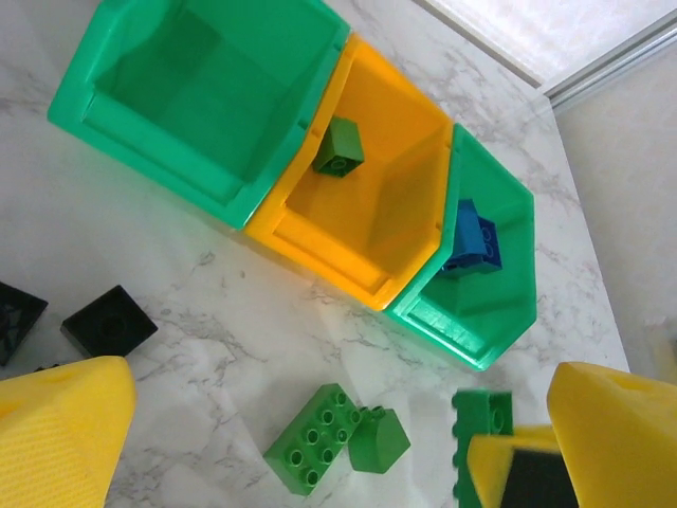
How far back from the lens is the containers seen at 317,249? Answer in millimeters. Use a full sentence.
The range from the camera to the containers seen at 317,249 is 281 mm.
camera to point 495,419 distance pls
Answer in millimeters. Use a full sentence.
The distance between the camera and point 495,419 comes out to 235 mm.
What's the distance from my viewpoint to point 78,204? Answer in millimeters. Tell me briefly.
The depth of point 78,204 is 238 mm.
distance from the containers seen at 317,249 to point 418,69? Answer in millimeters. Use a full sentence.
The distance from the containers seen at 317,249 to point 418,69 is 352 mm.
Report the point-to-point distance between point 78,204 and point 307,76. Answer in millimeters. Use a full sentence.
In the real scene, point 78,204 and point 307,76 are separated by 177 mm, point to point.
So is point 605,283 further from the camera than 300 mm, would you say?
Yes.
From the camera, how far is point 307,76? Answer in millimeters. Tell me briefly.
In camera coordinates, point 307,76 has a depth of 305 mm.
